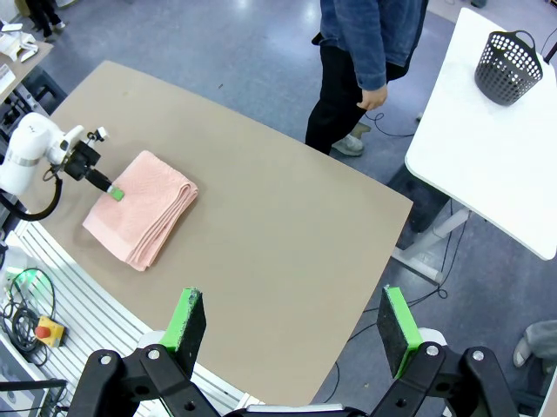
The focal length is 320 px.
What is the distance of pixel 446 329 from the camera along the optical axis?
4.918 feet

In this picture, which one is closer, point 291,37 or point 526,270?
point 526,270

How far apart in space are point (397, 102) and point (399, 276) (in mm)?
1205

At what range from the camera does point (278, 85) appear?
2.042 metres

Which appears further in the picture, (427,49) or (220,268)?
(427,49)

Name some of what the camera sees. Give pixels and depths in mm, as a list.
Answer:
- towel (141, 207): 694 mm

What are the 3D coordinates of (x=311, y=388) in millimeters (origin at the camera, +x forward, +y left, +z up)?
(602, -68, -378)

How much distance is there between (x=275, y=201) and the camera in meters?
0.763

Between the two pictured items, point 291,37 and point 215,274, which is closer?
point 215,274

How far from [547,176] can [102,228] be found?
1373 millimetres

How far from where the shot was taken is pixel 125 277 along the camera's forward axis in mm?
690

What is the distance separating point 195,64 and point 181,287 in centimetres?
199.2

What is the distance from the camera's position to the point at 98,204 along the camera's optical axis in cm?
69.3

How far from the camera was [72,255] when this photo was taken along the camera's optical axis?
2.324 feet

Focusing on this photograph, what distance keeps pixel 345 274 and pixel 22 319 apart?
1.041 meters

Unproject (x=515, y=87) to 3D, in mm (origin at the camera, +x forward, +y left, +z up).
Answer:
(777, -791, 423)

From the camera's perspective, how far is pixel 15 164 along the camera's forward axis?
0.504m

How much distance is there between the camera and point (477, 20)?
1.135 metres
